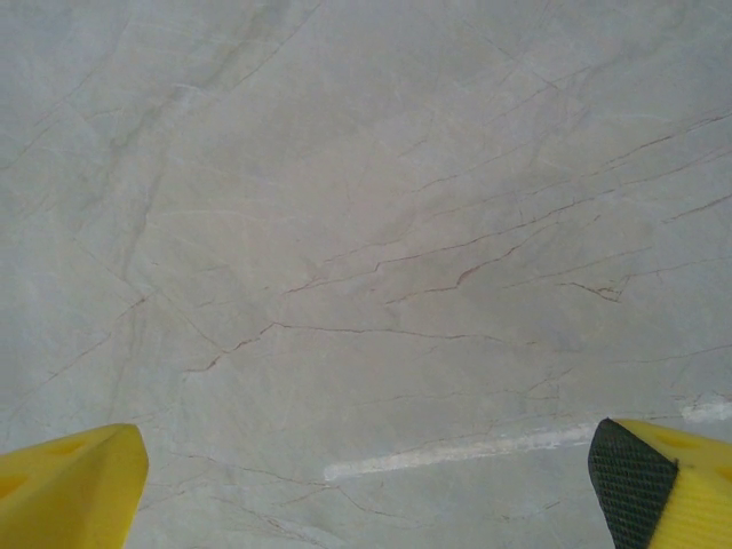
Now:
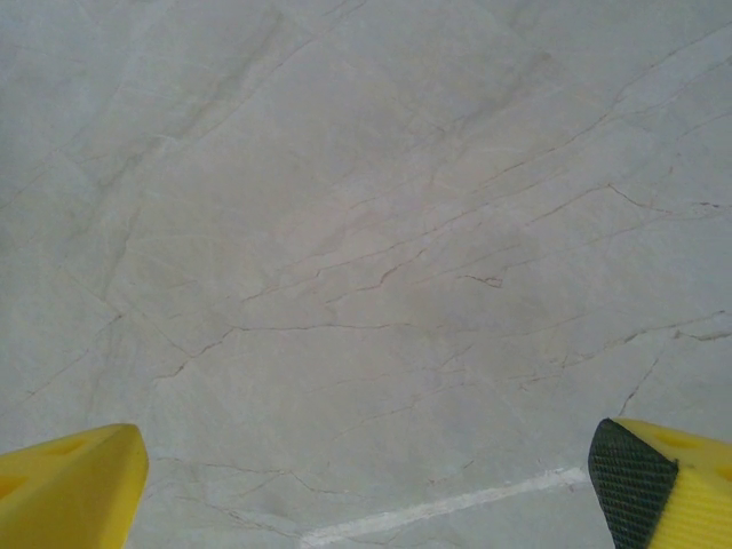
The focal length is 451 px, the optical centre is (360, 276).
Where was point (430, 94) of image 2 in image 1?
[542, 35]
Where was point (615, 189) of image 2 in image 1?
out of view
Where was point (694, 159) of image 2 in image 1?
out of view
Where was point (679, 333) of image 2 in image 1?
out of view
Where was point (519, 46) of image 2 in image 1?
out of view
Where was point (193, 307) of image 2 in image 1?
[226, 296]
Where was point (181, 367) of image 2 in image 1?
[213, 362]
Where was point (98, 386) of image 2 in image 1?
[123, 373]
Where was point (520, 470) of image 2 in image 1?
hidden
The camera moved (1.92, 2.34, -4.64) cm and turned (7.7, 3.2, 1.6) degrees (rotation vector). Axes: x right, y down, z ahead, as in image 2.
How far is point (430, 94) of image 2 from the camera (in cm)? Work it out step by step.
In image 1: (542, 35)
Lens distortion: small
With the camera's turn undone = (542, 35) rotated by (-7.7, -3.2, -1.6) degrees = (498, 108)
Shift in x = 498 - 430 = 68 px
Pixels from centre = 498 - 360 = 138 px
Depth = (focal length × move right - pixels from centre × move ahead) / shift = (451 × 1.92 - 138 × (-4.64)) / 68 = (865.92 - (-640.32)) / 68 = 1506.24 / 68 = 22.2 cm
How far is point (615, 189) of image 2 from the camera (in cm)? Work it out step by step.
In image 1: out of view, so can't triangulate
Depth ≈ 19.6 cm
